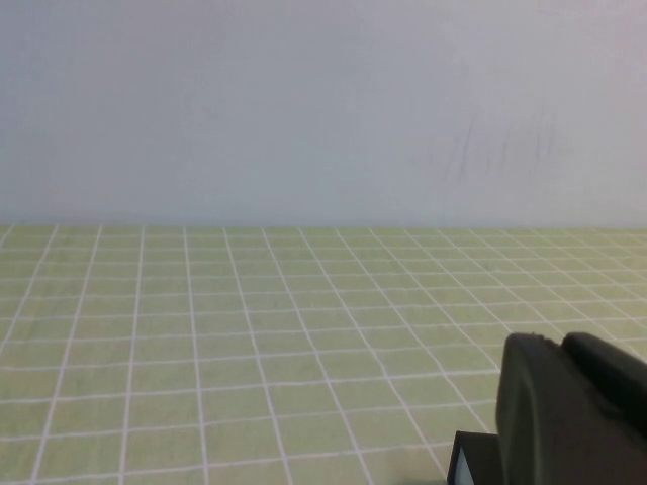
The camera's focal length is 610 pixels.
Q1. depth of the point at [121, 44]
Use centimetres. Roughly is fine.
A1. About 59 cm.

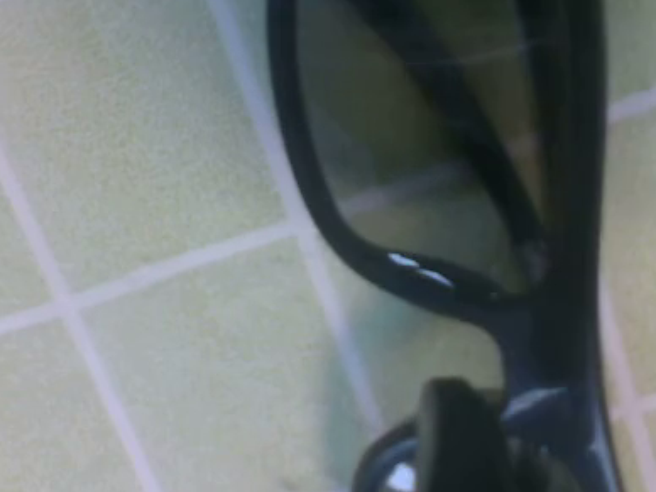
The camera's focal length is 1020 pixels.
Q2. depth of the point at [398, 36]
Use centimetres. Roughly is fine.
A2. About 15 cm.

